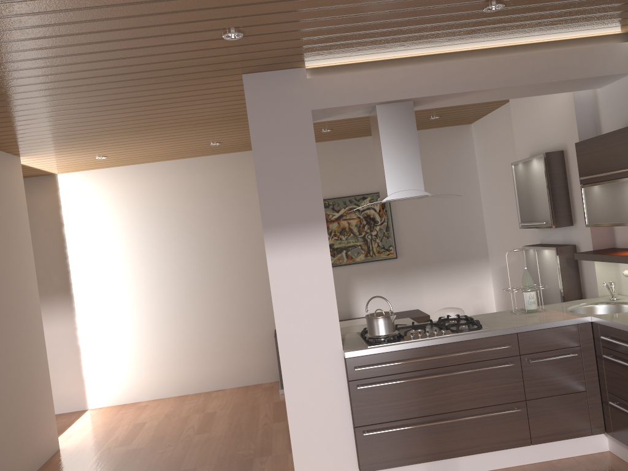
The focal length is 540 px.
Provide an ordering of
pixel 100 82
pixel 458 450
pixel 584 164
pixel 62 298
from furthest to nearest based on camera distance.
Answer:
pixel 62 298 → pixel 584 164 → pixel 458 450 → pixel 100 82

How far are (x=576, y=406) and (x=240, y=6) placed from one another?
307 cm

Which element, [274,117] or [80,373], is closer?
[274,117]

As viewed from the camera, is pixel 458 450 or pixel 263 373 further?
pixel 263 373

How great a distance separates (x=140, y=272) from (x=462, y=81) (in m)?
4.27

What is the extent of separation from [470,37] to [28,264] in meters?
4.10

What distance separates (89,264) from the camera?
6.19m

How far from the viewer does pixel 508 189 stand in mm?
5729

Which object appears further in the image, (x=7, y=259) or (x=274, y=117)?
(x=7, y=259)

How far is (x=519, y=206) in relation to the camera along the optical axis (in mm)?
4826

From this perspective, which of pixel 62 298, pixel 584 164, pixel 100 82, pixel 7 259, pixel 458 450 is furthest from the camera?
pixel 62 298

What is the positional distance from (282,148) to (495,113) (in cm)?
329

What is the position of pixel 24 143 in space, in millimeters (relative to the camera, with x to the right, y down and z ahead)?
(-2383, -756, 4483)

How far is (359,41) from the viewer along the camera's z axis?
3.07 metres

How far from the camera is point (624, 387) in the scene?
3206 mm

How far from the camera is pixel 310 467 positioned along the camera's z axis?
11.2 feet

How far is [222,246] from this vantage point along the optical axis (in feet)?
20.7

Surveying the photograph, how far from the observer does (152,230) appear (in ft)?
20.5

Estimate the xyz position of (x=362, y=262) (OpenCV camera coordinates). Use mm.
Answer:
(565, 313, 6385)

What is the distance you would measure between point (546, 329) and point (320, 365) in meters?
1.44

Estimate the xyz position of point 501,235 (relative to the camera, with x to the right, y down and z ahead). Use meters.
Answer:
(2.09, 0.00, 6.06)

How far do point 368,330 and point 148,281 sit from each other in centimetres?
354

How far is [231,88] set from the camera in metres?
3.66
